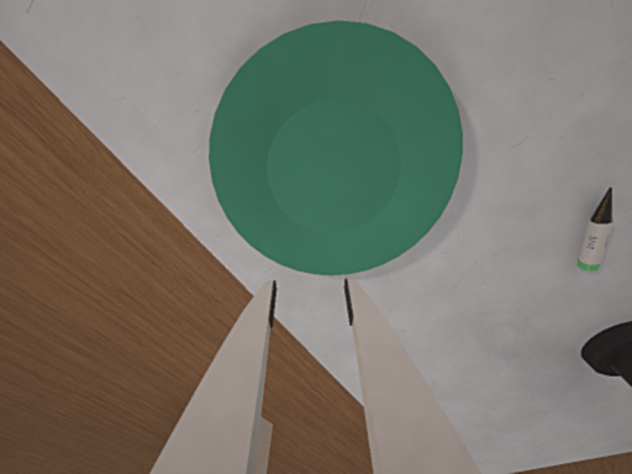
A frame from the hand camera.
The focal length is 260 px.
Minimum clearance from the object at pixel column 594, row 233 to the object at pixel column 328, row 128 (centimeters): 13.8
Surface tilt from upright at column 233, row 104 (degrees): 73
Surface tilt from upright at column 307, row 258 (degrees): 73
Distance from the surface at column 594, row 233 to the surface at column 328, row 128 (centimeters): 26.6
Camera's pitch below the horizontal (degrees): 59
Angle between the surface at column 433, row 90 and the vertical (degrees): 73
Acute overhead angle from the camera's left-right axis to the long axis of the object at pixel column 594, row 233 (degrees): 73
